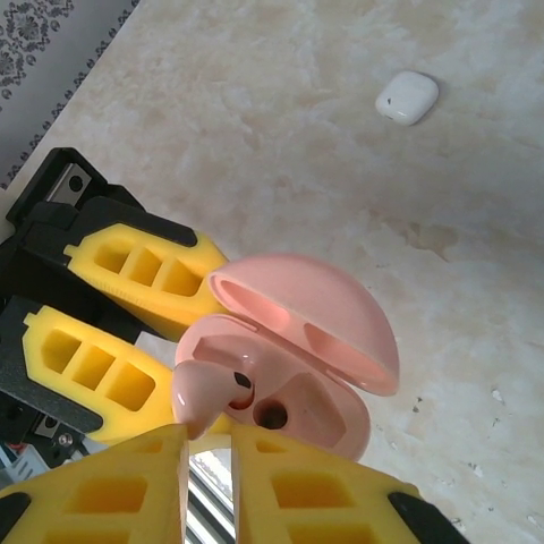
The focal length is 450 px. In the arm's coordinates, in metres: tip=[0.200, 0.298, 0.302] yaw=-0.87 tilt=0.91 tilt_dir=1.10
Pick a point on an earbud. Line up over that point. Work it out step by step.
Earbud: at (206, 388)
Spot straight below the gripper: (213, 445)
Error right in the image ≈ 0.001 m
Error up in the image ≈ 0.011 m
Image right, in the arm's axes = (cos(yaw), sin(yaw)) = (cos(-0.87), sin(-0.87)) = (0.645, -0.764)
Image up, in the arm's axes = (-sin(yaw), cos(yaw)) = (0.764, 0.645)
Move = error right * image right + error up * image up = 0.001 * (0.645, -0.764) + 0.011 * (0.764, 0.645) = (0.009, 0.006) m
New position = tip + move = (0.200, 0.298) + (0.009, 0.006) = (0.209, 0.304) m
Distance to move = sqrt(0.009^2 + 0.006^2) = 0.011 m
Already lined up (within 0.02 m)? 0.011 < 0.02, so yes
